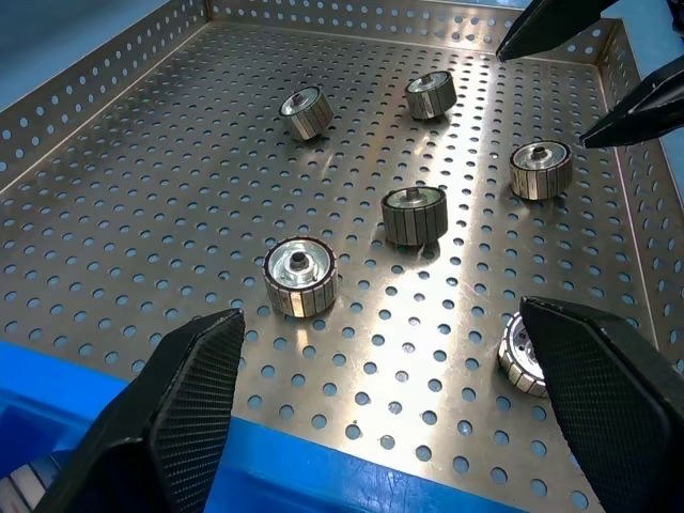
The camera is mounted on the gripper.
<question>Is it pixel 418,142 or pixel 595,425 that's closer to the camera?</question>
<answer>Between pixel 418,142 and pixel 595,425, the one more in the foreground is pixel 595,425.</answer>
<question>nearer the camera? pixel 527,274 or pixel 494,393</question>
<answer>Of pixel 527,274 and pixel 494,393, the shallower in depth is pixel 494,393.</answer>
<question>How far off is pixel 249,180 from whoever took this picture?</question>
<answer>Along the camera's viewing axis, pixel 249,180 is 286 millimeters out.</answer>
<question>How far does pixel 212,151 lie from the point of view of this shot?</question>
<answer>In camera coordinates, pixel 212,151 has a depth of 305 millimeters.</answer>
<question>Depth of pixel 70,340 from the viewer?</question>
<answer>The distance between the lens and pixel 70,340 is 210 millimeters.</answer>
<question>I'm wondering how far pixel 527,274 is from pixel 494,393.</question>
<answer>A string stretched from pixel 494,393 to pixel 527,274 would measure 77 millimeters.</answer>
